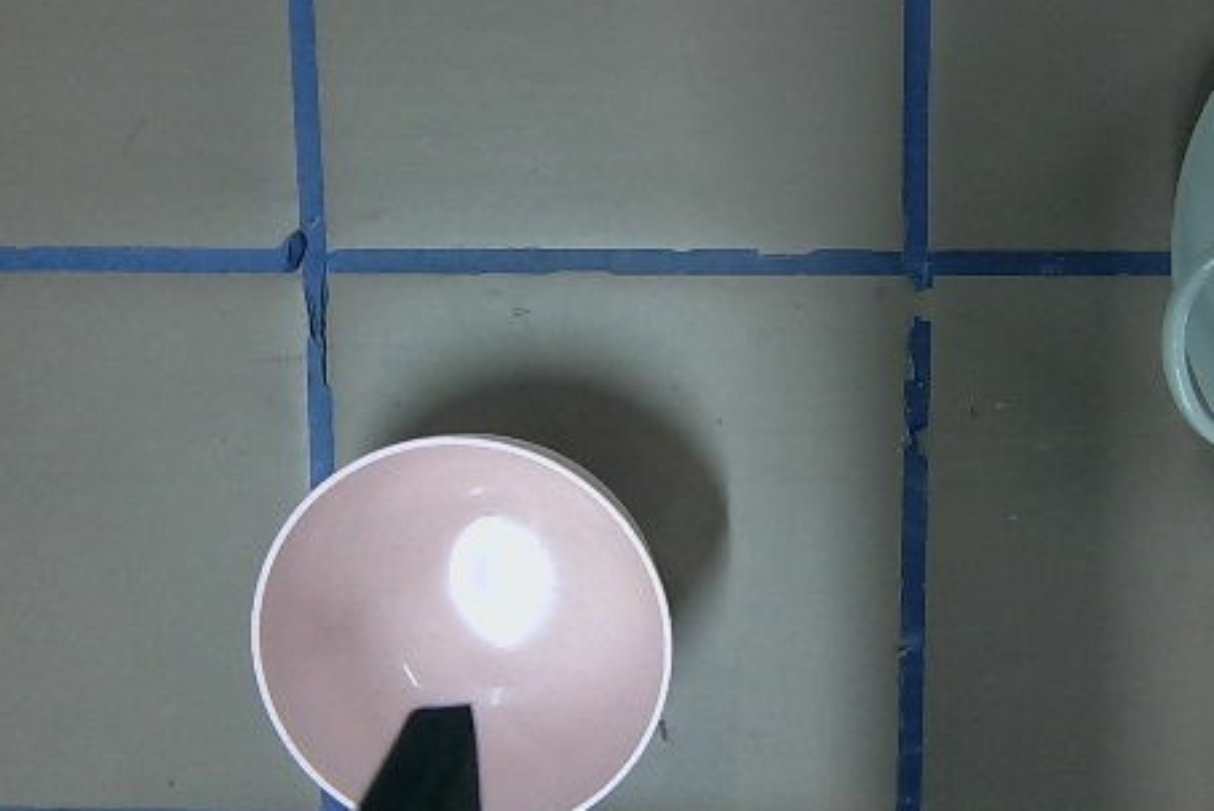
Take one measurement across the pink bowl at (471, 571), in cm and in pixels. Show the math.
Physical span ≈ 14.9 cm
Edge pixels: (261, 580), (668, 682)
Span in the image = √((668 - 261)² + (682 - 580)²) = 420 px
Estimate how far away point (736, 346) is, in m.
0.494
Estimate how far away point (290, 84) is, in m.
0.486
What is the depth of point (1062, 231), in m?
0.485
